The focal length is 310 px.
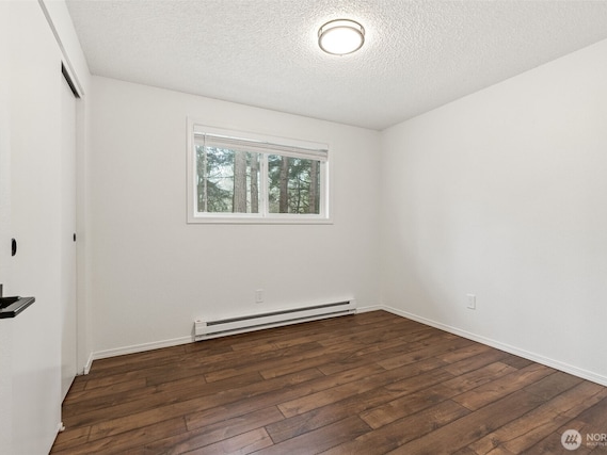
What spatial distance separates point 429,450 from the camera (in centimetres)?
148

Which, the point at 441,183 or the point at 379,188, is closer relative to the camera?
the point at 441,183

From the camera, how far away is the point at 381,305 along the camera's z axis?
4059 millimetres

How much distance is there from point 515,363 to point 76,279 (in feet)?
11.3

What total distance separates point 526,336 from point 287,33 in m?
2.99

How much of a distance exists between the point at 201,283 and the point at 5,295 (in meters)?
2.08

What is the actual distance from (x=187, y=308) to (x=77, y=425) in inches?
50.0

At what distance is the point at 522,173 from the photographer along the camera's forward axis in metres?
2.49

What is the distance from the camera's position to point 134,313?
2774 mm

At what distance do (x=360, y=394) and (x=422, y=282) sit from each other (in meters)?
1.82

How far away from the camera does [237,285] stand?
3189mm

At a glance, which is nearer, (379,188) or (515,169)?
(515,169)

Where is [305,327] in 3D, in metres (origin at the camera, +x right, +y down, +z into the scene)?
(0.03, 1.10, 3.34)

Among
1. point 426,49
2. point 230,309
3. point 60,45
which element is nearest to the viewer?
point 60,45

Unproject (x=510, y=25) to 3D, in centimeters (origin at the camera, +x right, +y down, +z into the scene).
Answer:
(133, -130, 189)

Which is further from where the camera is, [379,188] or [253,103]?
[379,188]

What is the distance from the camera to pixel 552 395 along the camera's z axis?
1.91 meters

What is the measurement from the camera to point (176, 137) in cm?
293

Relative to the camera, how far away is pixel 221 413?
1.83 meters

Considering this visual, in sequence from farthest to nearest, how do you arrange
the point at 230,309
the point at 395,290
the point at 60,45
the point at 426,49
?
1. the point at 395,290
2. the point at 230,309
3. the point at 426,49
4. the point at 60,45

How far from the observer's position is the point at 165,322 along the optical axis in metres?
2.89

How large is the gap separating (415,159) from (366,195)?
762mm

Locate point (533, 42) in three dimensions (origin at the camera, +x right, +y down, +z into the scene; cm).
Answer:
(161, -130, 206)
